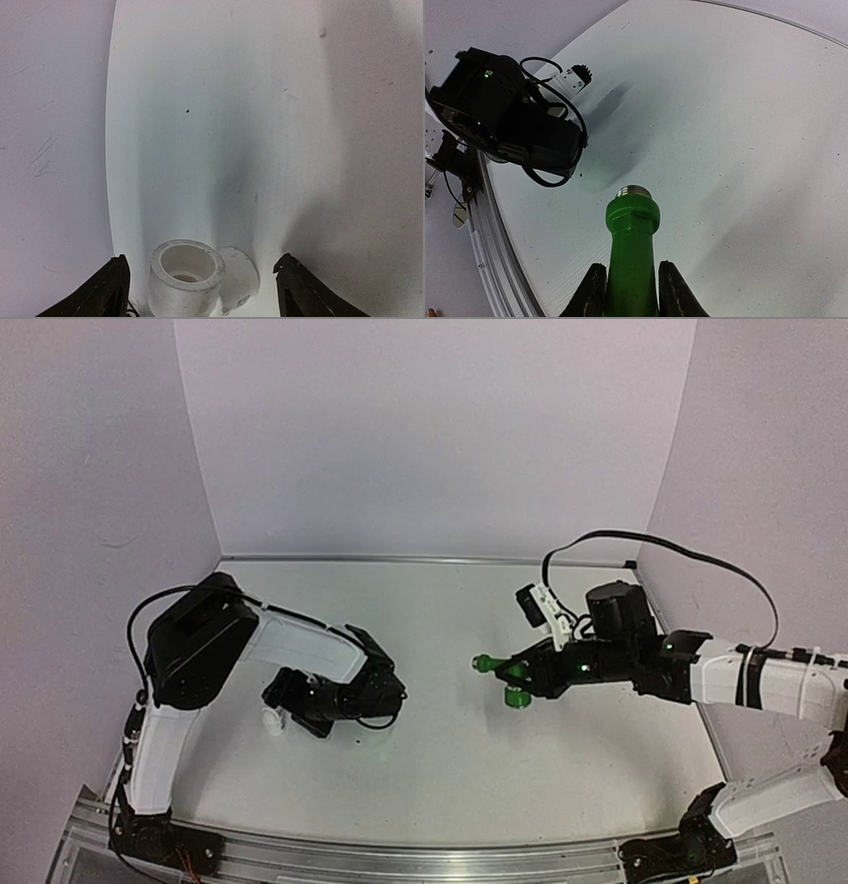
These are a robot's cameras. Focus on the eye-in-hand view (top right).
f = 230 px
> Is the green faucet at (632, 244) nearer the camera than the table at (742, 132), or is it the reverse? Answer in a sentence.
The nearer one is the green faucet.
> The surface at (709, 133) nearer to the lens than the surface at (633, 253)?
No
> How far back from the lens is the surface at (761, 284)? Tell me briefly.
Somewhere near 0.193m.
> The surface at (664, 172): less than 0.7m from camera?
Yes
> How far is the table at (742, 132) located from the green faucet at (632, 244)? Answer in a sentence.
I'd say 0.260m.
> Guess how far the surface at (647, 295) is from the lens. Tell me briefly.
Approximately 0.071m.
